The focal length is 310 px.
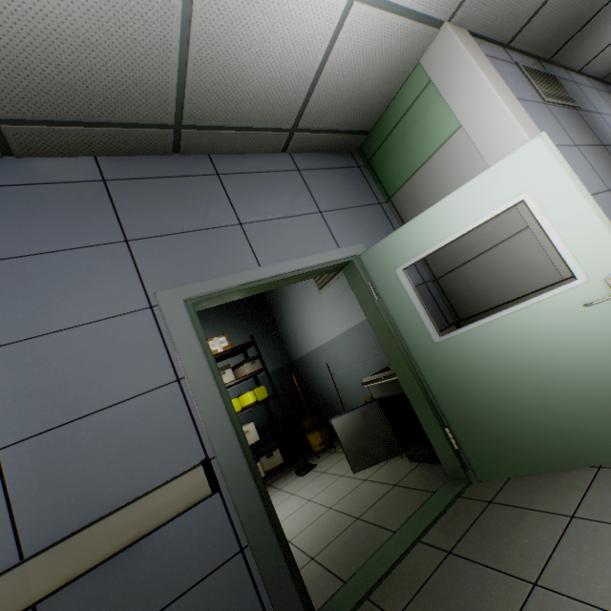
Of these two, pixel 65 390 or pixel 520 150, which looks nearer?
pixel 65 390

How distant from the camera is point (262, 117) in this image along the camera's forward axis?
8.04 ft

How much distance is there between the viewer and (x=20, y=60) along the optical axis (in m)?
1.50

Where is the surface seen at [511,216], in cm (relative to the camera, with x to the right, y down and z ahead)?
(162, -70, 241)

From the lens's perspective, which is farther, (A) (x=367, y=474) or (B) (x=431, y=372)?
(A) (x=367, y=474)

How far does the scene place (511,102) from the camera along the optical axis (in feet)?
7.57

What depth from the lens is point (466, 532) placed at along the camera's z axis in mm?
1949

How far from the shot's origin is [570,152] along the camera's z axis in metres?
2.58

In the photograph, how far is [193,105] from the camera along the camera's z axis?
2.10 meters

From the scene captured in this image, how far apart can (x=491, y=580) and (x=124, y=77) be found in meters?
3.38

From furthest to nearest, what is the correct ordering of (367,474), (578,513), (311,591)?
(367,474), (311,591), (578,513)

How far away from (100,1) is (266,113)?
119 cm

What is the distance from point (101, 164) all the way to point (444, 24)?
280 centimetres

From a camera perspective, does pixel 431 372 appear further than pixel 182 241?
Yes

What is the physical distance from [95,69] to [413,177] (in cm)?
257

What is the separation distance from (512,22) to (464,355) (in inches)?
116

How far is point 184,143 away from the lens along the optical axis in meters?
2.35

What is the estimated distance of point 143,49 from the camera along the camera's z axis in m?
1.68

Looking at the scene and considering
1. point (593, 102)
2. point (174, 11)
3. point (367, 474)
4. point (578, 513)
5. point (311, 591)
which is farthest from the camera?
point (593, 102)

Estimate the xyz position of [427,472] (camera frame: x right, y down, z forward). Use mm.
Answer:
(1159, 1586, 2908)

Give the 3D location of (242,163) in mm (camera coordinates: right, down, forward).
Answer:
(-556, -1241, 2674)

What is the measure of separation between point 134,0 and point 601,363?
10.7ft

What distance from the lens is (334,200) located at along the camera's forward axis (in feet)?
9.84
